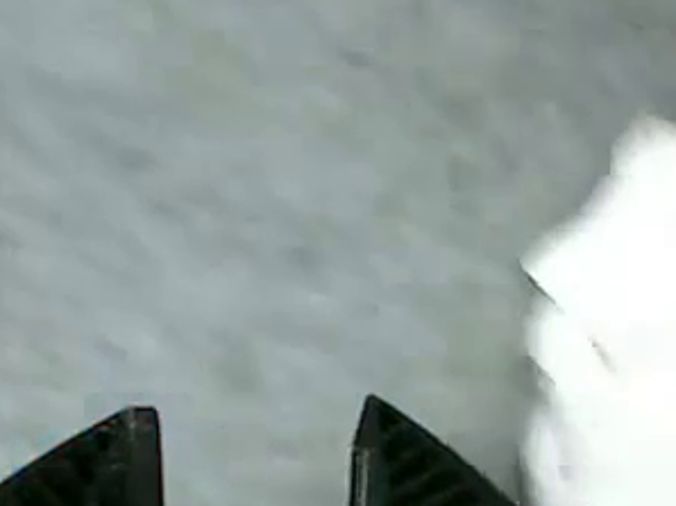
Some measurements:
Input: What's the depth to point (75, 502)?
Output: Roughly 110 mm.
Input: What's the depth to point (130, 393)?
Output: Roughly 243 mm.
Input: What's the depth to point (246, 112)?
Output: Roughly 228 mm.
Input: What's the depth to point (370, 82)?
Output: Roughly 230 mm.
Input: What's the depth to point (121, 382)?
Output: Roughly 242 mm.
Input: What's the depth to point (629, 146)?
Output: Roughly 242 mm.
